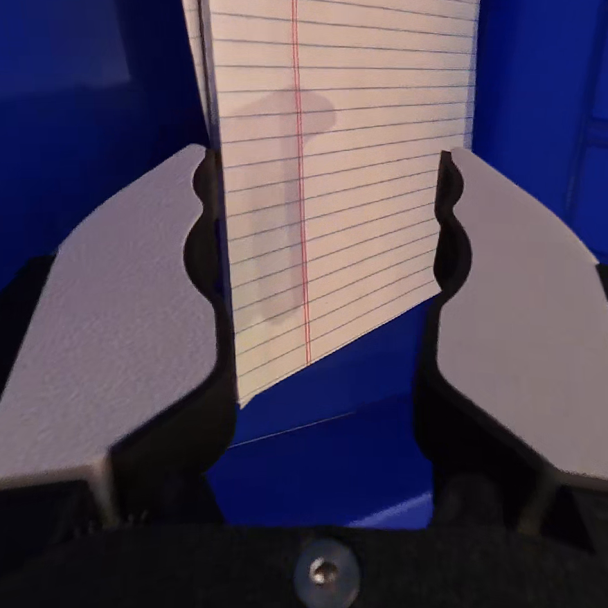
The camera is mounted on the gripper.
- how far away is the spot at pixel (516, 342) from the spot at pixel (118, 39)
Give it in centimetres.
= 12.2
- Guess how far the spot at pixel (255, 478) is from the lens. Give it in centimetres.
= 20.9
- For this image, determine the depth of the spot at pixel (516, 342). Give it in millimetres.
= 79
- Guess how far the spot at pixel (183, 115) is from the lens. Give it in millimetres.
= 152
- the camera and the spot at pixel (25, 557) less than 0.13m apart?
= yes
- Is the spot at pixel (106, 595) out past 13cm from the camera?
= no
